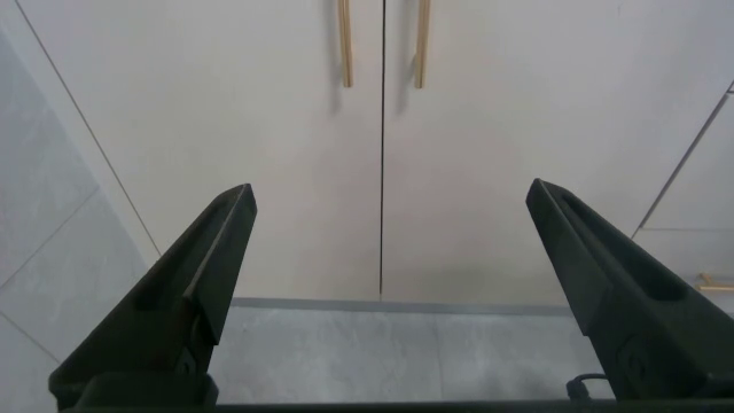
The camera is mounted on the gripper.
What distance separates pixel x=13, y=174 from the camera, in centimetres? Roughly 44.9 centimetres.
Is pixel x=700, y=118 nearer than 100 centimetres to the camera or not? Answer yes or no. Yes
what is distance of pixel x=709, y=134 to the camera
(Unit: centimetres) Depth: 48.2 centimetres.
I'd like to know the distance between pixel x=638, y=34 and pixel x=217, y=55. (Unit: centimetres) Close to 47.6 centimetres.
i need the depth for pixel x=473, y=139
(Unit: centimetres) The camera is 49.8 centimetres from pixel x=473, y=139.
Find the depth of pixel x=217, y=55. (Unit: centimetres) Looks like 43.5 centimetres.
